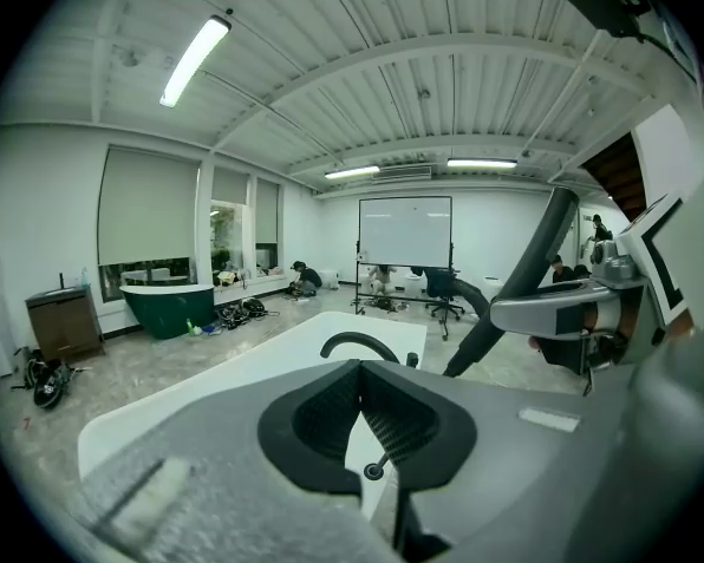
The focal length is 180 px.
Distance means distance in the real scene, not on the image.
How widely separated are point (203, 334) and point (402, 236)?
266.7 cm

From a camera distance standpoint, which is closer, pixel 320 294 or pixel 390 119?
pixel 390 119

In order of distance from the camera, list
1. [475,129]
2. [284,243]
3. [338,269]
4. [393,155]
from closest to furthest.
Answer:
[475,129], [393,155], [284,243], [338,269]

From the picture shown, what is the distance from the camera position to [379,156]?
2824 millimetres

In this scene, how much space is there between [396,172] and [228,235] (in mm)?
3328

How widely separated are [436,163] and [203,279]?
434.2 centimetres

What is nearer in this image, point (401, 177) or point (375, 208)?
point (375, 208)

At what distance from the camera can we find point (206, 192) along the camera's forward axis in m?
2.142

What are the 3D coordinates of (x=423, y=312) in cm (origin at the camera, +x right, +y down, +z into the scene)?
(112.9, 49.3, 269.0)

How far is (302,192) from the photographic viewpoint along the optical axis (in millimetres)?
3990

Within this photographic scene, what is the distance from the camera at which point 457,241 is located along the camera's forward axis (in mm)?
3317

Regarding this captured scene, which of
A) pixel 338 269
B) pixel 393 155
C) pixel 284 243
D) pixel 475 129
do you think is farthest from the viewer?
pixel 338 269

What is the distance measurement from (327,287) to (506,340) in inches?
139.42

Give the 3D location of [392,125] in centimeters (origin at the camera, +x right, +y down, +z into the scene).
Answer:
(54.8, -214.6, 192.9)

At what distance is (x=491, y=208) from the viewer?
2904 mm

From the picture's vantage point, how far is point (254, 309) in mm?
2412

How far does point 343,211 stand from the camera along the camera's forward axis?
4347mm

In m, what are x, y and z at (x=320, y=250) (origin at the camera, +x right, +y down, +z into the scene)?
(-0.858, -0.840, 4.795)

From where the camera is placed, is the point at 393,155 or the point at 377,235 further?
the point at 393,155

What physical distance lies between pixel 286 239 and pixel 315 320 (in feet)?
10.234

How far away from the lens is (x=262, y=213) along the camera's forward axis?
3.285 metres

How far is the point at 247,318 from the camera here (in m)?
2.281

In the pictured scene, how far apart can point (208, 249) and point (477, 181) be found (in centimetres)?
491.2
